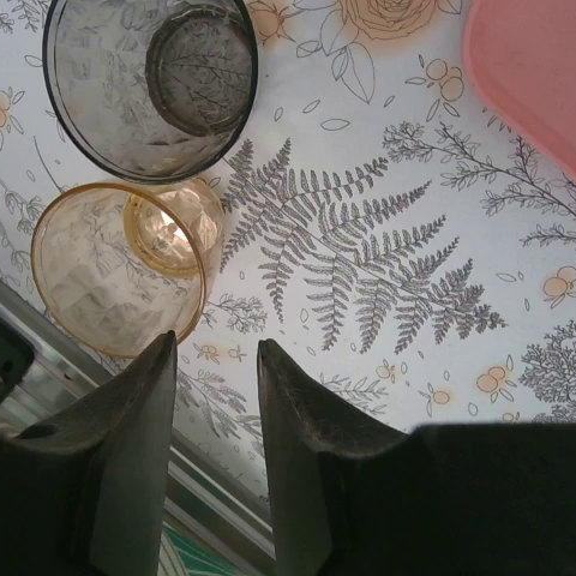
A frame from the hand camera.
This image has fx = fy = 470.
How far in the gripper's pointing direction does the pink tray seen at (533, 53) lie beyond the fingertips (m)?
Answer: 0.11 meters.
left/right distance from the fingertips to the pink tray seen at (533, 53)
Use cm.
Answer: Right: 12 centimeters.
